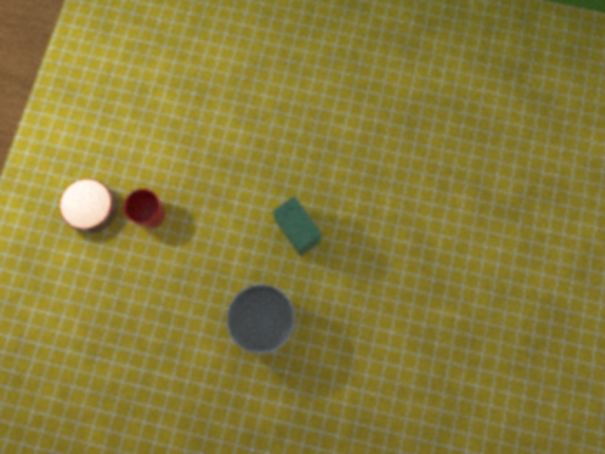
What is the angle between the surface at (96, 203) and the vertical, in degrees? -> 90
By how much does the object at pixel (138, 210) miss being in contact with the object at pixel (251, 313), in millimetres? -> 177
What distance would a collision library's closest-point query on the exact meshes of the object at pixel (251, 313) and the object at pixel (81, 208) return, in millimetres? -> 245
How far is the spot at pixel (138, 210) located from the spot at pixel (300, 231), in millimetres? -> 279
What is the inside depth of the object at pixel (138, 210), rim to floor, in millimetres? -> 52
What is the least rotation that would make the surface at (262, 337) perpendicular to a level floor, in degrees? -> 90
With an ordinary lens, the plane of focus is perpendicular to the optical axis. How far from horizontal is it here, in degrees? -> 11
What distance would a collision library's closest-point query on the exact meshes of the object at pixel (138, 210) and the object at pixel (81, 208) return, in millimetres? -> 25
